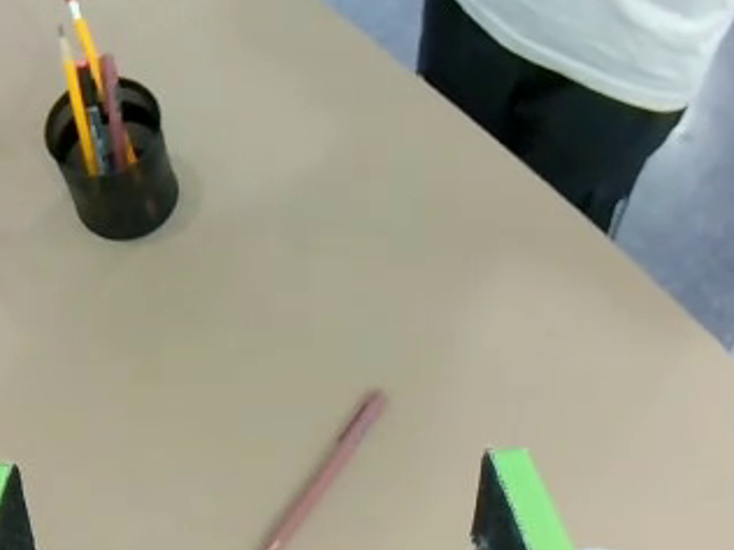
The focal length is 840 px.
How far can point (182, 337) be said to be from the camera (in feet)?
1.93

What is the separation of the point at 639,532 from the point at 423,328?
0.21 metres

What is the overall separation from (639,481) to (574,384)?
8.6 centimetres

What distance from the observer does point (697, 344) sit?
0.62 m

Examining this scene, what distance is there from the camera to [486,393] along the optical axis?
1.937 ft

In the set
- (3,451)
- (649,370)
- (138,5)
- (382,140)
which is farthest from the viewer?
(138,5)

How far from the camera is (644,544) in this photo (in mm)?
553

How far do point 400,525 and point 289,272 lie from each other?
0.20m

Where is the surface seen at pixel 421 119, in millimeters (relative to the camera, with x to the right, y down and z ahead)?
(46, -126, 681)

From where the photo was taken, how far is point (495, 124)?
98.6cm

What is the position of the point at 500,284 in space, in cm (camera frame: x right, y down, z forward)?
(10.0, 0.7, 62.6)

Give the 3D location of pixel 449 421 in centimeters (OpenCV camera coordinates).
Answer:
(5.9, 10.1, 58.0)

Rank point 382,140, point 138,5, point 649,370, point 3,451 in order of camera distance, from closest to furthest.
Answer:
point 3,451 < point 649,370 < point 382,140 < point 138,5

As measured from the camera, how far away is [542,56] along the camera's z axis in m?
0.84

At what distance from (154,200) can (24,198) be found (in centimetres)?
12.0

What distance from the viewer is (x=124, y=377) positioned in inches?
22.59

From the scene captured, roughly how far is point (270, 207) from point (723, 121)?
5.189 ft

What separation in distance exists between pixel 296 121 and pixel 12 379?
301mm

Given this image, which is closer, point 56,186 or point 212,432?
point 212,432

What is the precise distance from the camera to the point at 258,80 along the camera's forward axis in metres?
0.69

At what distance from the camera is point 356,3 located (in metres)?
1.96

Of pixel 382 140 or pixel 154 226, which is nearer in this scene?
pixel 154 226
